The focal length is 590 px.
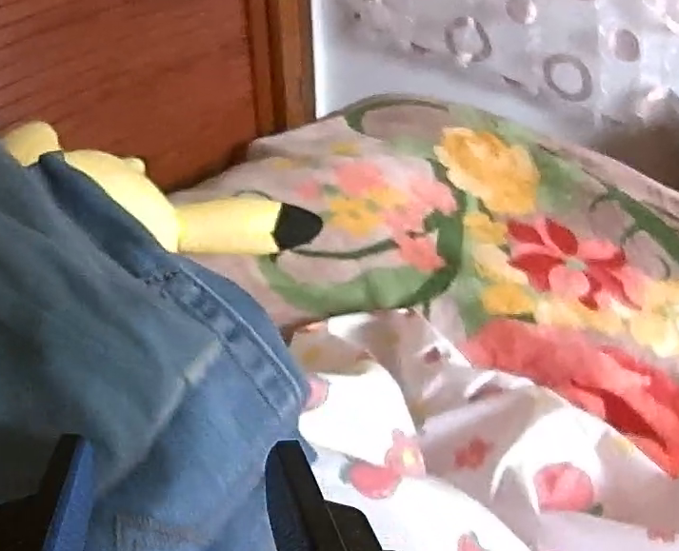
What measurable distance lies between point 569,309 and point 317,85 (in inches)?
63.69

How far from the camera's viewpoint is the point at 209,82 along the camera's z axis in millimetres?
918

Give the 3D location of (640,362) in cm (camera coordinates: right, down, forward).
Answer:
(38.9, 10.0, 66.9)

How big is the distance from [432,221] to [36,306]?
776mm

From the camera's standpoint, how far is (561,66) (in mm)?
1590

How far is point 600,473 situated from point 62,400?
0.465m

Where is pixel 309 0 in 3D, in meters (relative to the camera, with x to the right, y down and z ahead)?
(-0.060, -0.952, 1.893)

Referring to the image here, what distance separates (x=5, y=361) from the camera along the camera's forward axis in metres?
0.123

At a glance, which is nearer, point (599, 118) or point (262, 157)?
point (262, 157)

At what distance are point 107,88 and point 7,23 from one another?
18.8 cm

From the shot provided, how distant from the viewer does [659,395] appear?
0.628 meters

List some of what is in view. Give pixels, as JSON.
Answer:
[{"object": "yellow plush toy", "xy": [137, 204]}]

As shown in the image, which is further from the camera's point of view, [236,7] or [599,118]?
[599,118]

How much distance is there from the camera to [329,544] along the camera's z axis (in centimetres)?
8.3

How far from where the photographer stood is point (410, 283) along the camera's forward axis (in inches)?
29.88

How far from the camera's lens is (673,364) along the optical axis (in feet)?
2.218

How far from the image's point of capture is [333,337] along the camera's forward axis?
0.642 metres
